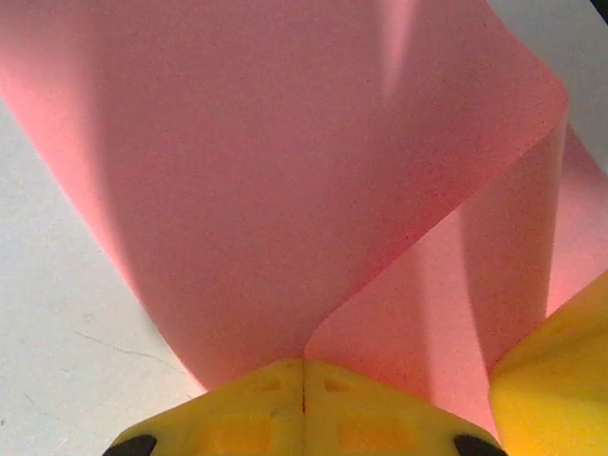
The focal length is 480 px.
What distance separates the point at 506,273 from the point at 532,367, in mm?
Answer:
~28mm
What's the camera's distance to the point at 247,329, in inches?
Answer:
~3.8in
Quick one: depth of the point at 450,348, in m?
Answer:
~0.098m
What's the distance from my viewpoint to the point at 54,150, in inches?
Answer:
~3.6in
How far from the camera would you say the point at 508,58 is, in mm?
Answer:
~106mm
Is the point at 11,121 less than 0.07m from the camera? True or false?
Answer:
false
